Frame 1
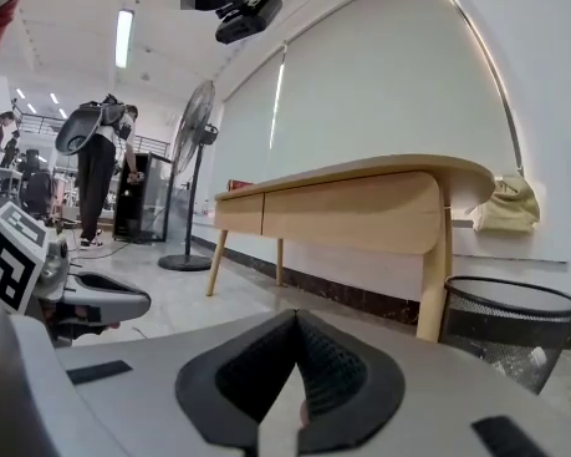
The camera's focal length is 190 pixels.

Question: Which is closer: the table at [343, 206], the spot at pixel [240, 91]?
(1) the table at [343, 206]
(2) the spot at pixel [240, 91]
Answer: 1

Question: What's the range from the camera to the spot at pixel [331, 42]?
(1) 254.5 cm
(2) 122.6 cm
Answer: 2

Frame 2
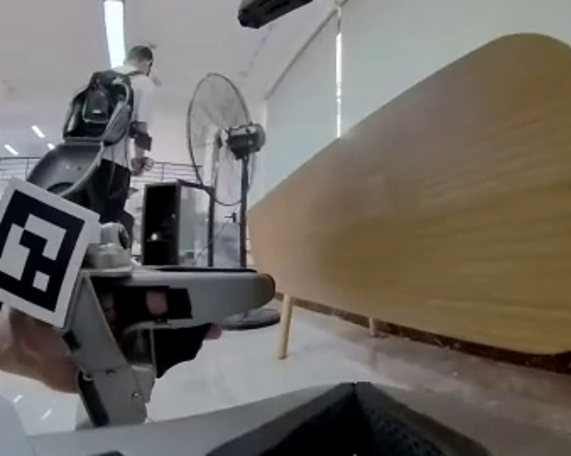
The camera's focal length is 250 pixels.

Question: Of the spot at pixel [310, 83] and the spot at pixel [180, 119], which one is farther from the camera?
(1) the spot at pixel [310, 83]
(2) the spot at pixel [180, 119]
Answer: 2

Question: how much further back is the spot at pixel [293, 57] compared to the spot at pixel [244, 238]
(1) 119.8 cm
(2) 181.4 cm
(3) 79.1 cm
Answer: 1

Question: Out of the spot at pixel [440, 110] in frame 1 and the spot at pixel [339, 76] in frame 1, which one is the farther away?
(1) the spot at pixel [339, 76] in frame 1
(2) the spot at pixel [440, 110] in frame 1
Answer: 1

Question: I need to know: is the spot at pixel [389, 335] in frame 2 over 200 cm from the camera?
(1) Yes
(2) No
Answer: 2

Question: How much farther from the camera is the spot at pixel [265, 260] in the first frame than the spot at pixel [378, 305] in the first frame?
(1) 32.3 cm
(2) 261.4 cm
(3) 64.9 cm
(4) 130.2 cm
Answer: 3

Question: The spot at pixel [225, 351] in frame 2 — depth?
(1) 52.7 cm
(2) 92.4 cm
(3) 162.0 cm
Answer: 2

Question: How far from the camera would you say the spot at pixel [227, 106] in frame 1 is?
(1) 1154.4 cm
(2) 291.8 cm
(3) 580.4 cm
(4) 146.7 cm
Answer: 2

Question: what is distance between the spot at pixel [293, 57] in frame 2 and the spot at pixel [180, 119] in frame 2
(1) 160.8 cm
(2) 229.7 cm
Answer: 2

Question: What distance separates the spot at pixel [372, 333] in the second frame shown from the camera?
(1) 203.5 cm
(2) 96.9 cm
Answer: 2

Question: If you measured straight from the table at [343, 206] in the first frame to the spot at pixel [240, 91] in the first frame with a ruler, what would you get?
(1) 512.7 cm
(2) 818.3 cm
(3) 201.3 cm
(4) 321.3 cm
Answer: 4

